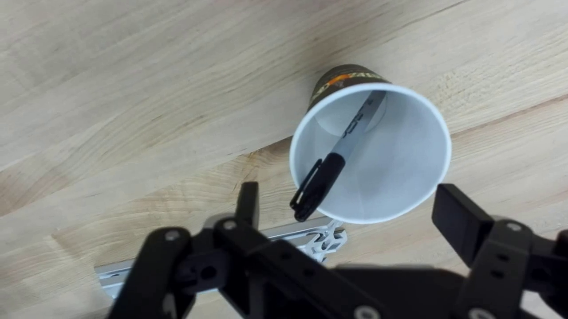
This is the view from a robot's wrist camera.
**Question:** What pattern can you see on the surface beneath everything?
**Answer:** It has a wood grain pattern of streaky lines.

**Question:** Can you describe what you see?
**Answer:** My black gripper is above a pale wooden surface, where a paper cup with a white inside holds a grey marker with a black cap, and a silver metal object lies nearby.

**Question:** Depth check: which is nearer the camera, point (330, 195) or point (248, 128)? Answer in JSON.
**Answer:** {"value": "point (330, 195)"}

**Question:** From where this photo was taken, how far away is point (283, 194) in centimetres? Answer in JSON.
**Answer:** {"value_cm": 32.7}

**Question:** Which is further into the scene, the marker near (326, 177) or point (349, 294)? Answer in JSON.
**Answer:** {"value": "marker near (326, 177)"}

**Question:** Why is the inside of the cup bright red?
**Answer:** The inside of the cup isn't red; it's white.

